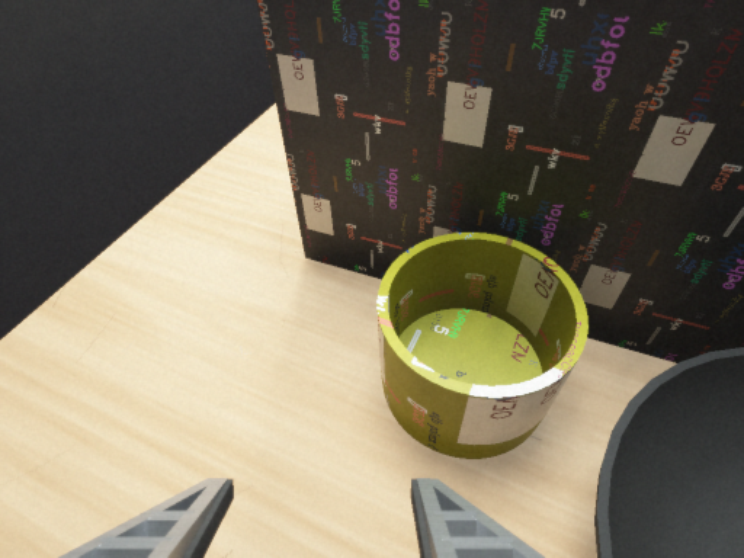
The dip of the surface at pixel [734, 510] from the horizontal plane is 3°.
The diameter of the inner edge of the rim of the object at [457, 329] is 6.7 centimetres.
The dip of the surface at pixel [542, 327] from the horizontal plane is 89°.
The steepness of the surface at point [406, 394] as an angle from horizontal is 89°.
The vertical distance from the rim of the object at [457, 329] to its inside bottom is 4.5 centimetres.
